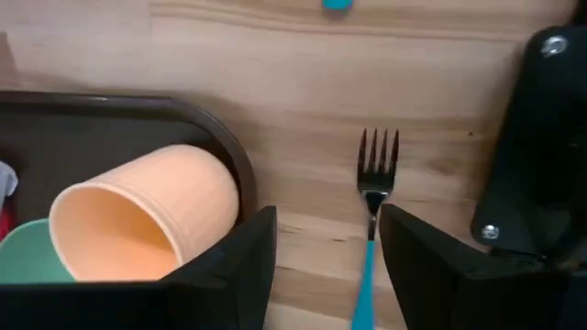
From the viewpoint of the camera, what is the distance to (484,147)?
0.186 metres

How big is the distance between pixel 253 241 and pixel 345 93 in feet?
0.486

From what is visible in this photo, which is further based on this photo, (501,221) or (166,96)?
(166,96)

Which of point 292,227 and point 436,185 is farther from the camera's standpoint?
point 292,227

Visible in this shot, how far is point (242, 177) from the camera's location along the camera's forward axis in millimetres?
218

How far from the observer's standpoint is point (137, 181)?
0.552 ft

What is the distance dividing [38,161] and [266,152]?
26.1 centimetres

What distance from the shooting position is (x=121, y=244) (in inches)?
7.88

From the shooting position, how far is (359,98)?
0.649ft

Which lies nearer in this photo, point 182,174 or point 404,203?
point 182,174

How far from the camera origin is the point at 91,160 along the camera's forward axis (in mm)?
286

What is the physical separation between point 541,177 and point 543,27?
8.1cm

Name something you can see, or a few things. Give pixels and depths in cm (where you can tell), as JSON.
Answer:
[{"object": "smooth orange cup", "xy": [148, 215]}, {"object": "fork", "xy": [375, 196], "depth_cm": 21.3}]

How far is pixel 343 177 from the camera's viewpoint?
220 mm

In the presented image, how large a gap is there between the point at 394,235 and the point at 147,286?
71 millimetres

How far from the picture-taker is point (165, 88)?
9.35 inches

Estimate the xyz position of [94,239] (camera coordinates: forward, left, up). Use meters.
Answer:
(0.192, 0.134, -0.049)

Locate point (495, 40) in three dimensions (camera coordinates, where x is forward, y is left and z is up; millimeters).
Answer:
(166, -110, 70)
